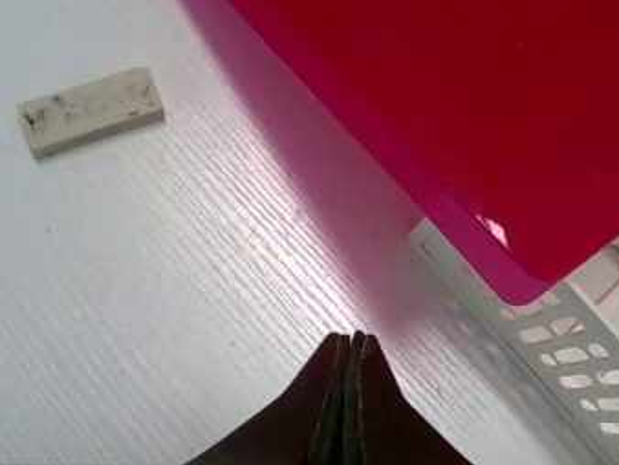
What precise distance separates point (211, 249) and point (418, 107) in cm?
11.2

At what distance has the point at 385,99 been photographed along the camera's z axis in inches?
9.41

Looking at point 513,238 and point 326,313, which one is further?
point 326,313

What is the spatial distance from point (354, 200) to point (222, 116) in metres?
0.067

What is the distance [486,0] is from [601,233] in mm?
98

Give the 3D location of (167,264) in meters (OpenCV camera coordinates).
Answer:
(-0.057, 0.013, 0.300)

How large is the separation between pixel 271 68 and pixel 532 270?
0.552 feet

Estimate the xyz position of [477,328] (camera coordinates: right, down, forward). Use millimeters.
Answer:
(72, 41, 301)

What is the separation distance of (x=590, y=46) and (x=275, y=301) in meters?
0.155

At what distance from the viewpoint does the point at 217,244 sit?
0.995ft

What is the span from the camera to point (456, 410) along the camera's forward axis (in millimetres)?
293

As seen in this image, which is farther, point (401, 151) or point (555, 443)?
point (555, 443)

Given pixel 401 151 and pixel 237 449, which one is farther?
pixel 401 151

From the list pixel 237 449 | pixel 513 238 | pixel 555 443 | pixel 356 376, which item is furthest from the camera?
pixel 555 443

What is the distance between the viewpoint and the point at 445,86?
237 millimetres

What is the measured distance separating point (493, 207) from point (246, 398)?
0.133m

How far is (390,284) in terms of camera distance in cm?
30.4

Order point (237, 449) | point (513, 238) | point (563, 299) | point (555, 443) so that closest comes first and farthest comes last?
point (237, 449), point (513, 238), point (563, 299), point (555, 443)

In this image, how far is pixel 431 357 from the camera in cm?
29.7

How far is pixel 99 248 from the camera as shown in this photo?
30.0cm

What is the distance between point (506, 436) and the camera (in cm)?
29.1

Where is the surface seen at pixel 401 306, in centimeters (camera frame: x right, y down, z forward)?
(4.0, 3.2, 30.2)

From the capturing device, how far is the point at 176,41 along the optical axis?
1.063 ft
